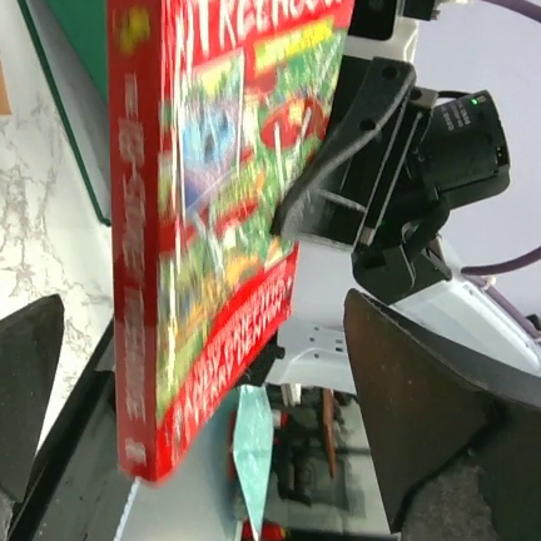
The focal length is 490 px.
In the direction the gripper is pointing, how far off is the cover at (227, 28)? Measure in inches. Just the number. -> 1.7
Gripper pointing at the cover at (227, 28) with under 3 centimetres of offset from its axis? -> No.
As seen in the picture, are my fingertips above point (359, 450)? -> Yes.
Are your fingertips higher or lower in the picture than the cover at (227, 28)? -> Lower.
